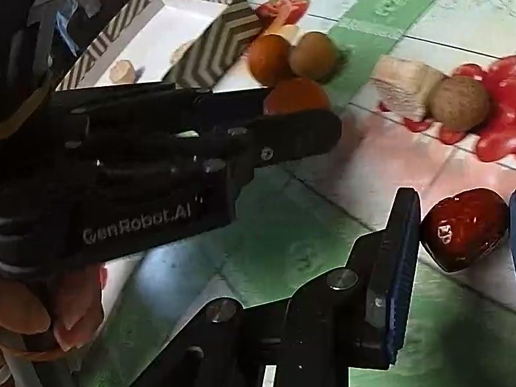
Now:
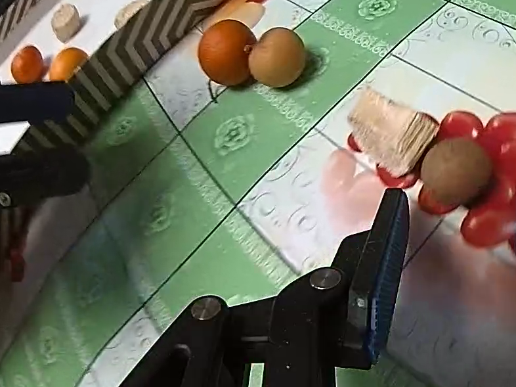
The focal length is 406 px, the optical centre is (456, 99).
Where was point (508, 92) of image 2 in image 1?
[502, 43]
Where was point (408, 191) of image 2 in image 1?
[428, 131]
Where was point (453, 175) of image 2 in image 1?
[455, 102]
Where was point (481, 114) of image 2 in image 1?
[482, 63]
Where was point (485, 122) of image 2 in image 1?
[486, 68]
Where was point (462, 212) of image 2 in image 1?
[473, 138]
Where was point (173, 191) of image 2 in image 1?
hidden
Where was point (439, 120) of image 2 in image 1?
[448, 75]
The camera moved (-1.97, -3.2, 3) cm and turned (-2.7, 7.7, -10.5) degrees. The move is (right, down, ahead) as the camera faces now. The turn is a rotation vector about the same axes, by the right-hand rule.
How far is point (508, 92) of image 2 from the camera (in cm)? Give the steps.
In image 1: (502, 43)
Lens distortion: small
Corrected for the turn = (502, 43) rotated by (2.7, -7.7, 10.5) degrees = (459, 28)
Parallax in y = 28 - 92 = -64 px
Pixels from centre = 28 - 99 = -71 px
Depth = (focal length * move down - pixels from centre * move ahead) / parallax = (406 * (-3.2) - (-71) * 3) / (-64) = (-1299.2 - (-213)) / (-64) = -1086.2 / (-64) = 17.0 cm
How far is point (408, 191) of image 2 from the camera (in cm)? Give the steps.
In image 1: (428, 131)
Lens distortion: small
Corrected for the turn = (428, 131) rotated by (2.7, -7.7, 10.5) degrees = (369, 102)
Parallax in y = 102 - 191 = -89 px
Pixels from centre = 102 - 99 = 3 px
Depth = (focal length * move down - pixels from centre * move ahead) / parallax = (406 * (-3.2) - 3 * 3) / (-89) = (-1299.2 - 9) / (-89) = -1308.2 / (-89) = 14.7 cm
